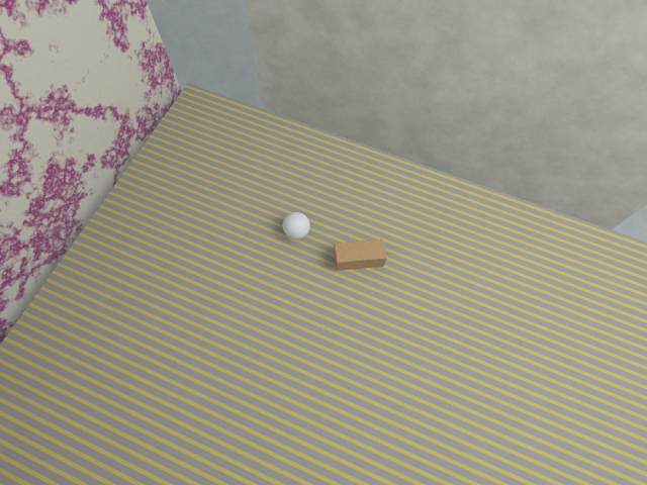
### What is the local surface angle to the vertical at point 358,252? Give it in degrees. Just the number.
90

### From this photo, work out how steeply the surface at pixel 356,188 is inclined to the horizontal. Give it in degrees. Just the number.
0

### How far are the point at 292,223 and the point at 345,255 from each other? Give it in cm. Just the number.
10

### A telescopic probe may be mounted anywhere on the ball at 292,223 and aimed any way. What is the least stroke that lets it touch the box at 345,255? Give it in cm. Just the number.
5

